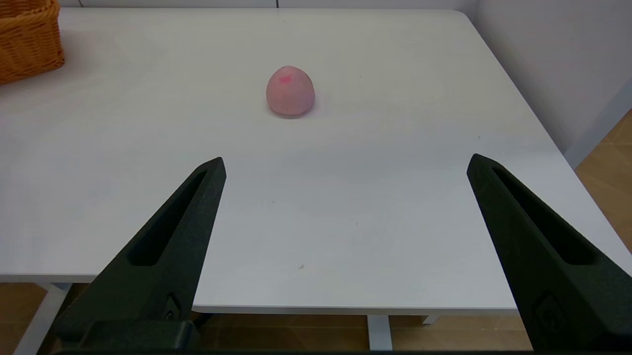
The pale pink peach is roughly 5.9cm across.
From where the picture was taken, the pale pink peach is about 38.4cm away.
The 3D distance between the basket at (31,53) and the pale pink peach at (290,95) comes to 39.2cm.
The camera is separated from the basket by 45.6cm.
